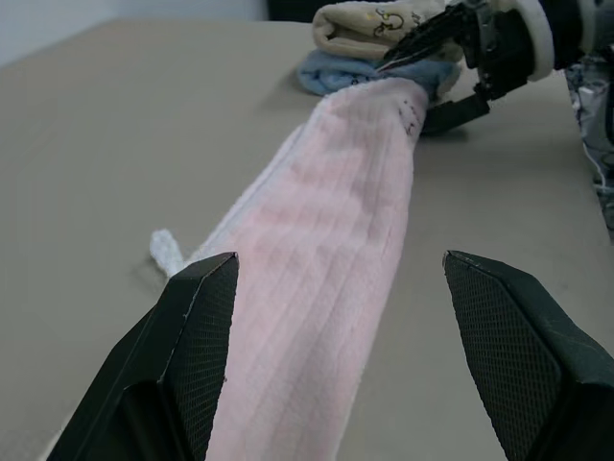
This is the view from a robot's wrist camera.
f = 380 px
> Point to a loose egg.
can't see any loose egg
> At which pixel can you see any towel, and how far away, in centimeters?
(326,250), 22 cm
